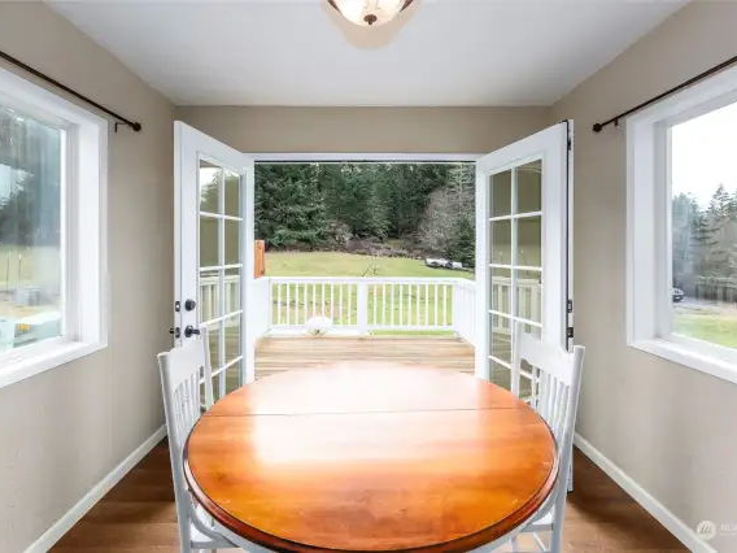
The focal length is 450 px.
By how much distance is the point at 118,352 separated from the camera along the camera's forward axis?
8.36 feet

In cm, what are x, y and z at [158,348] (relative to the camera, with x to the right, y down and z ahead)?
(-139, 48, 302)

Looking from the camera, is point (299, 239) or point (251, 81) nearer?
point (251, 81)

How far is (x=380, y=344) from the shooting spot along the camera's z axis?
18.9ft

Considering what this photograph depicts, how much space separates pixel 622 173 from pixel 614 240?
0.37m

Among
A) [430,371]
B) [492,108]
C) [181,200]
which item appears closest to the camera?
[430,371]

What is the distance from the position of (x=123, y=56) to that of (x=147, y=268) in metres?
1.20

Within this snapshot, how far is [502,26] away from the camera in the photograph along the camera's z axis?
2.11 meters

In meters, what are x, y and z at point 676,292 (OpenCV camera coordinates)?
(1.55, 0.08, 2.24)

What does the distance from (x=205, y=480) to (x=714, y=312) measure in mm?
2162

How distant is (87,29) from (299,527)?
243 cm

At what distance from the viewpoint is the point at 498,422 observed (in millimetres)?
1374

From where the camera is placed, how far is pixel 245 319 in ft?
10.6

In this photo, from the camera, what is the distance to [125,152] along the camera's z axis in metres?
2.58

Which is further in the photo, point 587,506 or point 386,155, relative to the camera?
point 386,155

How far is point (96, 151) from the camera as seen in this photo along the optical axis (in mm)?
2336

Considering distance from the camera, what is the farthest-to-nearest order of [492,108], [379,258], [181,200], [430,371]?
[379,258] > [492,108] > [181,200] > [430,371]

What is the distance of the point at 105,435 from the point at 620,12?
3.26 metres

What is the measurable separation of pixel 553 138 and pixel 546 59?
48cm

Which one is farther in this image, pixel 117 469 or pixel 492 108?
pixel 492 108

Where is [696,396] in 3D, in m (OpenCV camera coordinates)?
(1.40, 0.51, 1.89)

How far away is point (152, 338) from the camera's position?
116 inches

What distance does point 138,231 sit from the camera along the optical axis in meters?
2.74
